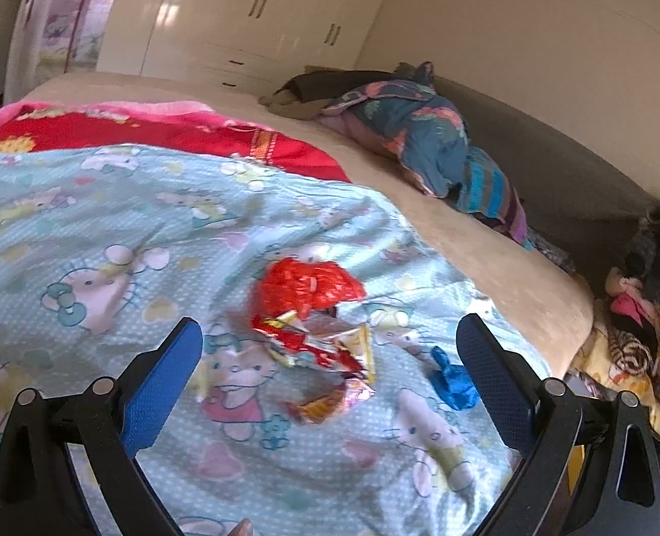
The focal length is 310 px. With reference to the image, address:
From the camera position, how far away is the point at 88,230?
0.866 feet

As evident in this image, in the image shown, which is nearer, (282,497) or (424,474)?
(282,497)

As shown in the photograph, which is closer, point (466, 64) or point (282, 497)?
point (282, 497)

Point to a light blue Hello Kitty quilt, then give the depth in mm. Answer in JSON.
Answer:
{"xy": [71, 228], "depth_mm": 253}

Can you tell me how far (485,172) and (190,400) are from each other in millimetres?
1275

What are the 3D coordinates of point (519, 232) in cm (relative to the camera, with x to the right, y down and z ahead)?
(76.8, -12.8, 109.9)

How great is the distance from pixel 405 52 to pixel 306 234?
2668 millimetres

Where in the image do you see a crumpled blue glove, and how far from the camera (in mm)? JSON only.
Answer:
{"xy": [453, 384], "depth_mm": 299}

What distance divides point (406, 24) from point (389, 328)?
2.981 m

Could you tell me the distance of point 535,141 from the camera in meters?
1.397

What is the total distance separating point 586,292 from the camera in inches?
40.75

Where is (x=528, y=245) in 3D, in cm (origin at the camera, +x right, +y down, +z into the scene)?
(82.9, -7.5, 111.9)

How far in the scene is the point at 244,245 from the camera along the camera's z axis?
13.68 inches

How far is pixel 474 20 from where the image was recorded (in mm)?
1682

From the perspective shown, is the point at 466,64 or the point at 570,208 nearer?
the point at 570,208

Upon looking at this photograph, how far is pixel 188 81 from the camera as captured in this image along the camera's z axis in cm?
206.2

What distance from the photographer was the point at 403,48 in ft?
7.384

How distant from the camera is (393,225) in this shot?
60.7cm

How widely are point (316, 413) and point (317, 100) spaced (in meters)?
1.528

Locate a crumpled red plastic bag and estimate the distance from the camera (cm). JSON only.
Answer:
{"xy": [308, 287], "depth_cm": 32.0}
